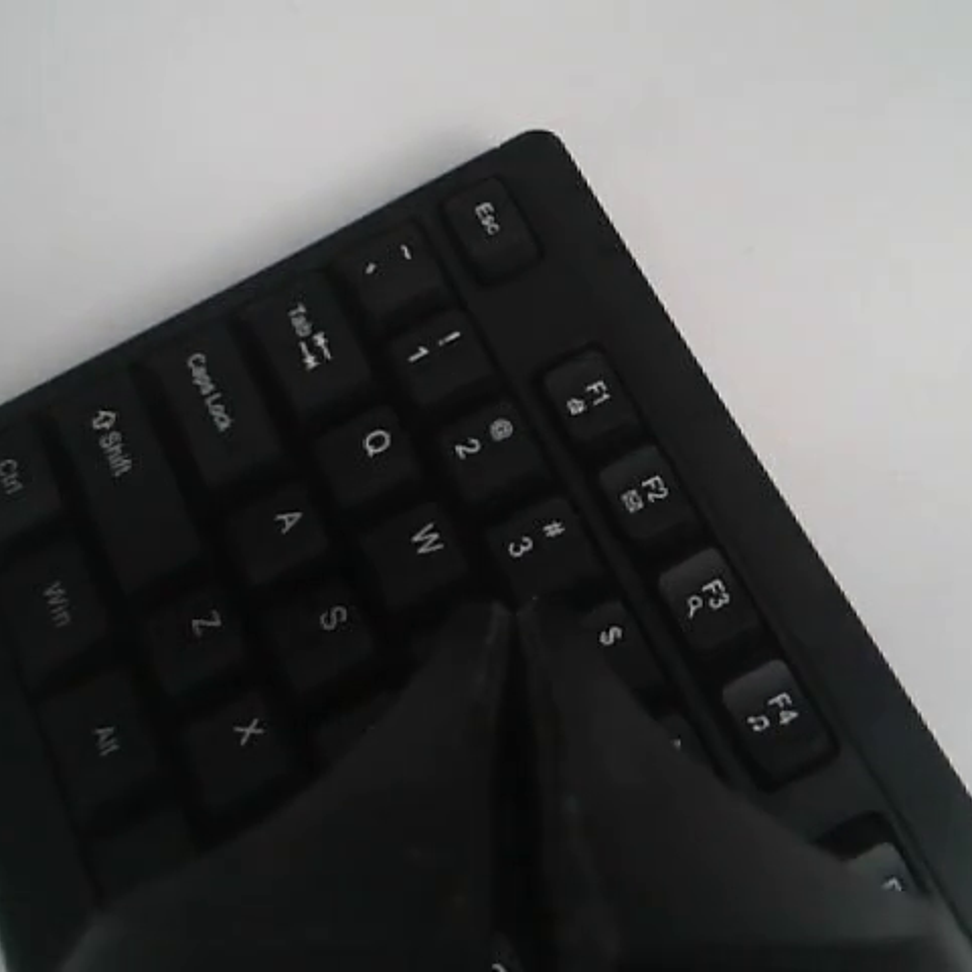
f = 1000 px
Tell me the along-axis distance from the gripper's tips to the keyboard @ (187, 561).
The keyboard @ (187, 561) is 48mm ahead.
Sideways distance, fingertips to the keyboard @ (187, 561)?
Approximately 52mm to the left.
